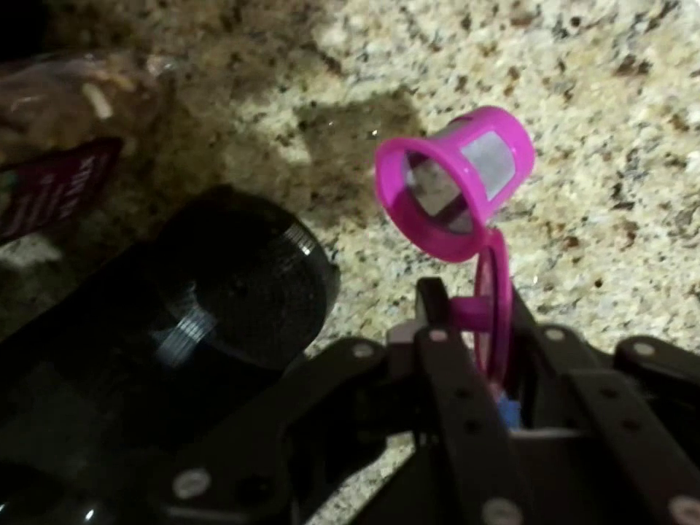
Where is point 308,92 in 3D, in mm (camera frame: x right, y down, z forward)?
(-23, -95, 300)

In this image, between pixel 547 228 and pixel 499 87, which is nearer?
pixel 499 87

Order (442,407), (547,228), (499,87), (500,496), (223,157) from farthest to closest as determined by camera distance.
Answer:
(223,157)
(547,228)
(499,87)
(442,407)
(500,496)

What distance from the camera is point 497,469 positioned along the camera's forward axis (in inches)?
2.98

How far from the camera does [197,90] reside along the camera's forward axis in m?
0.318

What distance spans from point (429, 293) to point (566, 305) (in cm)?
20.8

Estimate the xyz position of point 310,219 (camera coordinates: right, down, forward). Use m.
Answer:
(-0.025, -0.027, 0.345)

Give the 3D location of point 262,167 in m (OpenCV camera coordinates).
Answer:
(-0.054, -0.059, 0.334)

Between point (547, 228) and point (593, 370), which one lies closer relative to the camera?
point (593, 370)

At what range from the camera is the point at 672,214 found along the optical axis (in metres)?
0.281

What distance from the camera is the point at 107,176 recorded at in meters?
0.310

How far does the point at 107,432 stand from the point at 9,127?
6.40 inches

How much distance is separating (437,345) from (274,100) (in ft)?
0.748

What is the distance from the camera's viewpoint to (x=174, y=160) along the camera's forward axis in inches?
13.75

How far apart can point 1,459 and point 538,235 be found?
0.297 metres

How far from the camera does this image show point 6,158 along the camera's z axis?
24.1cm

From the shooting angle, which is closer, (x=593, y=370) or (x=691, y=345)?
(x=593, y=370)

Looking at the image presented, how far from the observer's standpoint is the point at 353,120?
0.302 metres

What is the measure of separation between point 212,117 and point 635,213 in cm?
24.9

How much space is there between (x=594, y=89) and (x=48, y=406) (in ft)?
1.059

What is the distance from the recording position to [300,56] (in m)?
0.291

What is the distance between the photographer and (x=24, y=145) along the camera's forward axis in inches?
9.68

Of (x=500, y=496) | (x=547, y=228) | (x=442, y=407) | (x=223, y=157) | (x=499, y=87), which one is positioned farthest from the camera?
(x=223, y=157)
